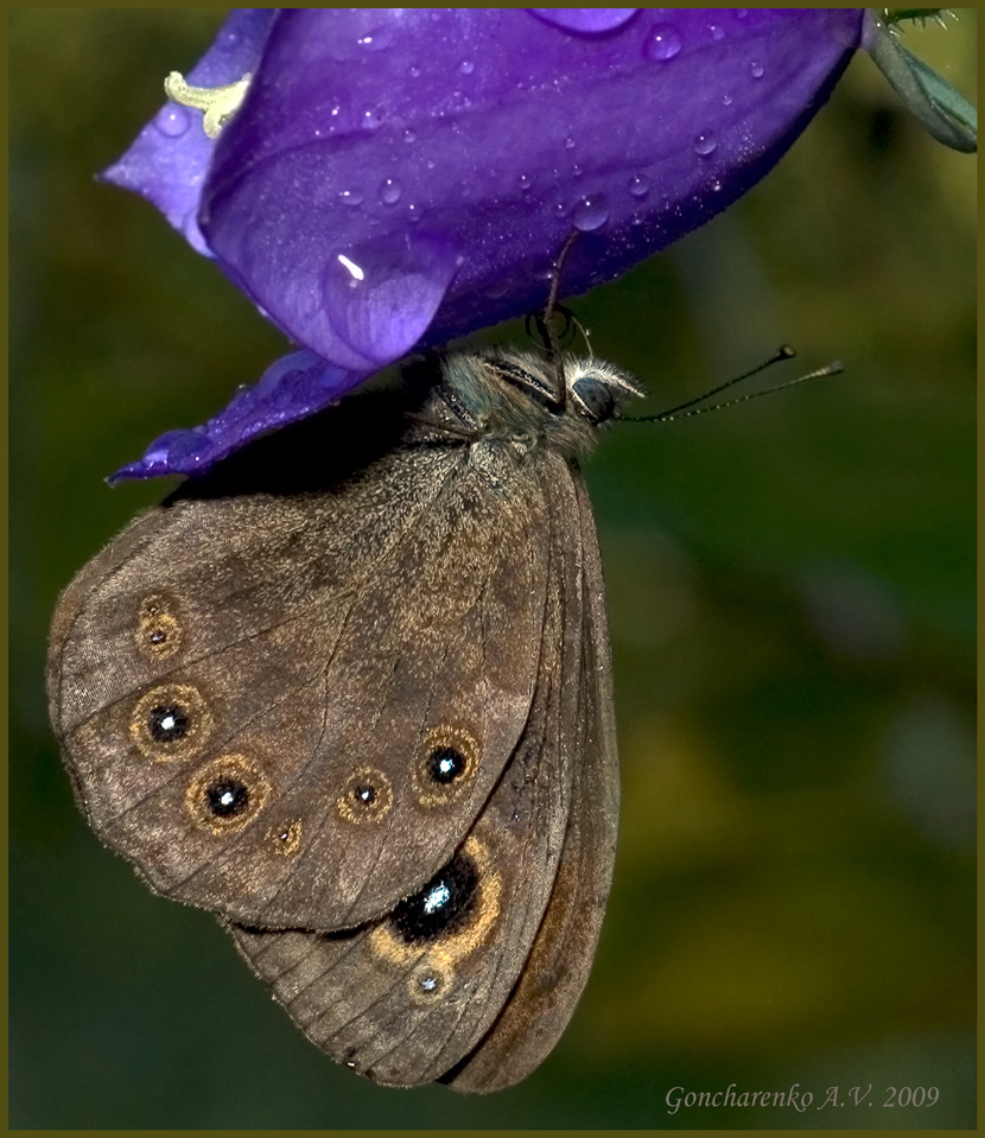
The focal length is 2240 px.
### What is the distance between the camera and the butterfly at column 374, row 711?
9.1 centimeters

